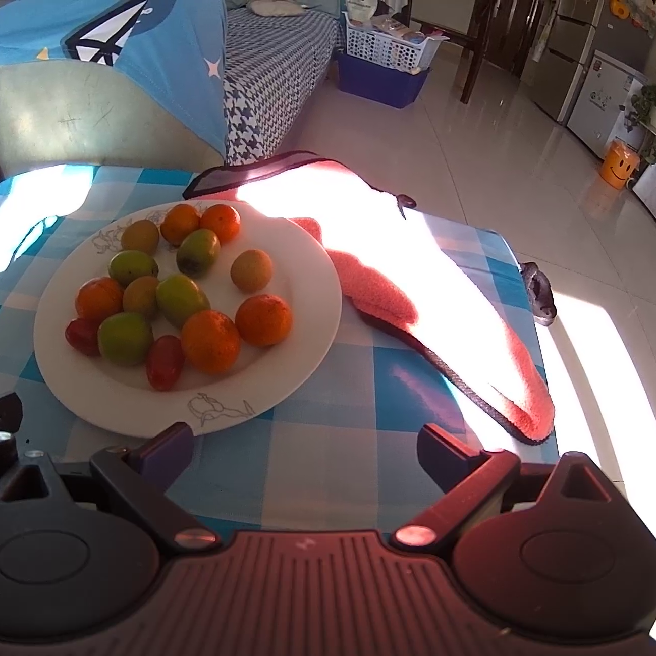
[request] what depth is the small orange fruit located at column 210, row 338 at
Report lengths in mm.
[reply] It's roughly 186 mm from the lens.
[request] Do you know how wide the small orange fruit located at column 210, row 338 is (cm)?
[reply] It's about 3.0 cm across.
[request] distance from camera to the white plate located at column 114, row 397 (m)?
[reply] The camera is 0.180 m from the white plate located at column 114, row 397.
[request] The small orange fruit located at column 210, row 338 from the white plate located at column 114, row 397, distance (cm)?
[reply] Somewhere around 6.2 cm.
